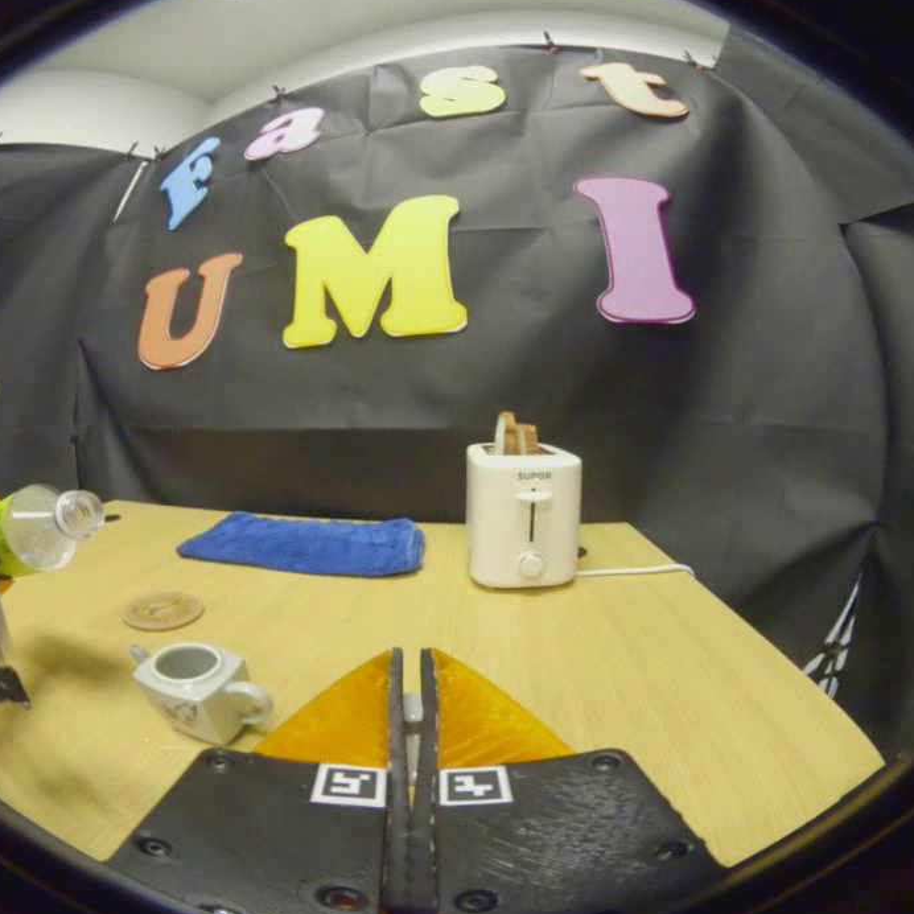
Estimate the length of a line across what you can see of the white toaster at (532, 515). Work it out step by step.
Real span ≈ 12.7 cm
Opposite edges: (465, 515), (579, 515)
Span in pixels = 579 - 465 = 114 px
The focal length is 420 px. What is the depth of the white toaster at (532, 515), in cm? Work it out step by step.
Depth = focal length * real span / span in pixels = 420 * 12.7 / 114 = 46.8 cm
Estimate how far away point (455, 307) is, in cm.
64.6
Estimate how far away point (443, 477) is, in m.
0.69
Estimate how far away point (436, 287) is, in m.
0.65
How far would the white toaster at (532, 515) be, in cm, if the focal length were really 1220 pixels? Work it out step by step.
Depth = focal length * real span / span in pixels = 1220 * 12.7 / 114 = 135.9 cm
